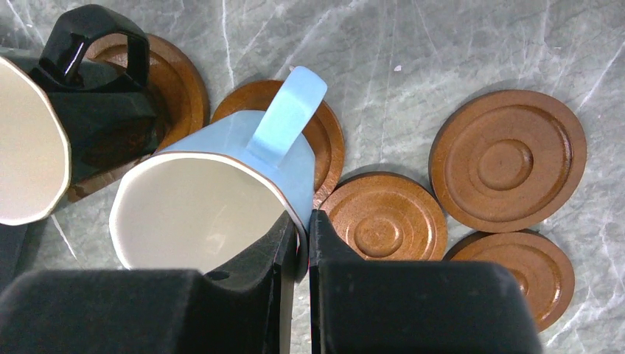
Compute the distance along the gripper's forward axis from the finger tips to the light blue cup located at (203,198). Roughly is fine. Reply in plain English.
About 2 centimeters, forward only.
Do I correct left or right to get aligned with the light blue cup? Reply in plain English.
My answer: left.
